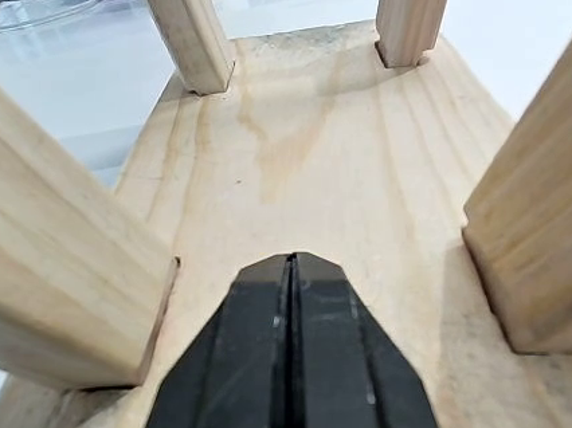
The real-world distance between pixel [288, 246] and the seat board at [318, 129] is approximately 6.0 cm.
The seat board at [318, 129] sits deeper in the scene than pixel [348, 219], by 3.7 cm.
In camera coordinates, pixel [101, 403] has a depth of 8.3 cm.
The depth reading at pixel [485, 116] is 14.7 cm.
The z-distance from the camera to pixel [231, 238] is 11.6 cm.
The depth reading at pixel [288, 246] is 11.0 cm.
